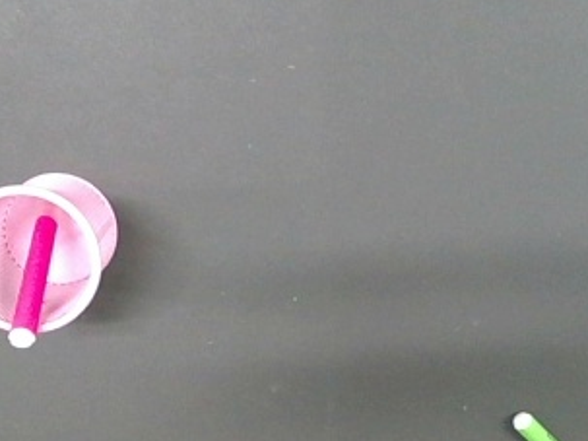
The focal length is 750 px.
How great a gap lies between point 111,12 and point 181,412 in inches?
11.52

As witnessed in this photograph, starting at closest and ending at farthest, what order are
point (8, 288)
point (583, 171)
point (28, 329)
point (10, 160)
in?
point (28, 329)
point (8, 288)
point (10, 160)
point (583, 171)

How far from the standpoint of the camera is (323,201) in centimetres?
54.2

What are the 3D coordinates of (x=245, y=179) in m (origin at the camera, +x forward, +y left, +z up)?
(0.534, 0.035, 0.028)

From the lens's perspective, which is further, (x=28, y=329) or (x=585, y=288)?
(x=585, y=288)

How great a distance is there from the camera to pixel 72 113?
516 mm

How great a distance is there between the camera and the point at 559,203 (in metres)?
0.557

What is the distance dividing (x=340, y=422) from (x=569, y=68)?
0.302m

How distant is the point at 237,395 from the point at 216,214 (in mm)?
140

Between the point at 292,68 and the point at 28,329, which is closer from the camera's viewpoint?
the point at 28,329

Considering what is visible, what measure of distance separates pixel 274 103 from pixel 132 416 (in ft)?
0.840

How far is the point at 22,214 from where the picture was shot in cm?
51.0

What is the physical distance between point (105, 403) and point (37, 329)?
5.67 inches

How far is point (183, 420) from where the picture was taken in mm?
563

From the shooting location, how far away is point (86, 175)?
20.62 inches

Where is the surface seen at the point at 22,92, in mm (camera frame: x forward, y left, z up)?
(510, 186, 87)

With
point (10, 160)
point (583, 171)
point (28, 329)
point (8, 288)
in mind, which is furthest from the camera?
point (583, 171)

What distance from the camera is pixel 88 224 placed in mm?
433

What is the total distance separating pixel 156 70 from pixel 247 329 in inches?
7.69

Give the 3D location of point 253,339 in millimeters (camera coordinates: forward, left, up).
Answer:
(556, 31, -89)

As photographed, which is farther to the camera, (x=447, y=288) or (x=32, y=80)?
(x=447, y=288)

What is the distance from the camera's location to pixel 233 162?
1.743ft

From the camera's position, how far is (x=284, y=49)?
52.1 centimetres
